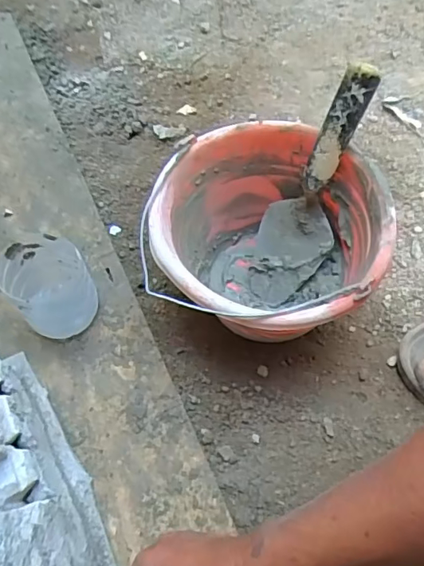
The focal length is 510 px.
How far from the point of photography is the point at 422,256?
642 millimetres

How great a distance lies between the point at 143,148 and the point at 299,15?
387mm

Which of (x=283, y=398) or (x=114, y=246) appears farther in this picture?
(x=114, y=246)

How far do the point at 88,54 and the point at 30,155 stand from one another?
265 mm

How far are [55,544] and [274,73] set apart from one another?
0.712 metres

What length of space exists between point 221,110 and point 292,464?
524 mm

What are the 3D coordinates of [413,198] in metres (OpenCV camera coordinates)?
(0.276, -0.116, 0.688)

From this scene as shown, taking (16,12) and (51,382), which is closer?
(51,382)

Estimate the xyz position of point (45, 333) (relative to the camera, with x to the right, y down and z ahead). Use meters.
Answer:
(-0.190, 0.058, 0.582)

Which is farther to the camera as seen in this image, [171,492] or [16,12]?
[16,12]

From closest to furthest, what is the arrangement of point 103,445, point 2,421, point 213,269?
point 2,421, point 103,445, point 213,269

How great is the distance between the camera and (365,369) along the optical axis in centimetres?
57.5

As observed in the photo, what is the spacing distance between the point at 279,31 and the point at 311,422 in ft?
2.181

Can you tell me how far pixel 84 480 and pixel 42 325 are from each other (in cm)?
17.2

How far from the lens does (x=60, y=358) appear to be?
1.937 ft

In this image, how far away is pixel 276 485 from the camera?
0.518m

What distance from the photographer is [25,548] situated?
1.362ft

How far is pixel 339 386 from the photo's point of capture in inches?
22.34

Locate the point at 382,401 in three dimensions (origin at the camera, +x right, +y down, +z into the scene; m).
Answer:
(0.190, 0.132, 0.557)

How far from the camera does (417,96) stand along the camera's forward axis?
2.528 ft

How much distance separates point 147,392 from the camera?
56.6 centimetres

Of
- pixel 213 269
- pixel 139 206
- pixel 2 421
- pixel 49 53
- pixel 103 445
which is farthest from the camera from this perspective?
pixel 49 53

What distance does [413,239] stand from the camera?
2.146 ft
